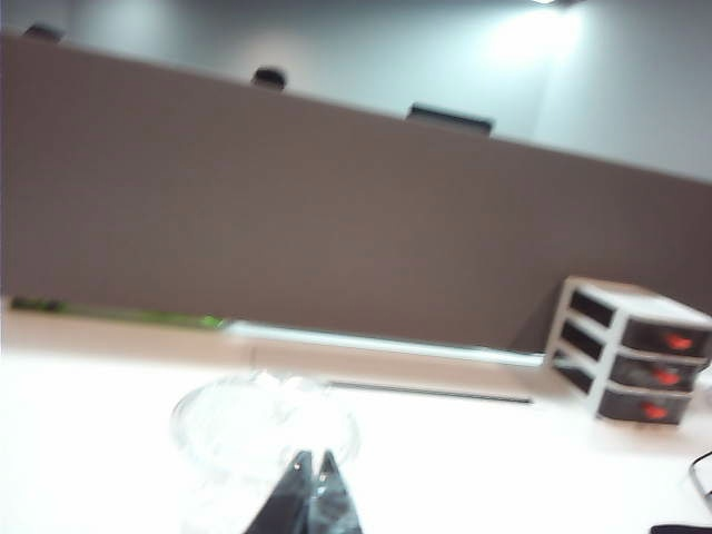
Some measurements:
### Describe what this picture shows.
A gripper points over a bright, overexposed white desk with a clear round item, a thin dark stick and a small set of drawers on it, in front of a brown partition.

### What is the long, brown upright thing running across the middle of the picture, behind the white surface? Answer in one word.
Partition

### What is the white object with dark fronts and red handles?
It is a small set of three drawers.

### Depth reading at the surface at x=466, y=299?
759mm

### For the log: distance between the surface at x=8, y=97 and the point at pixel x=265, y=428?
567mm

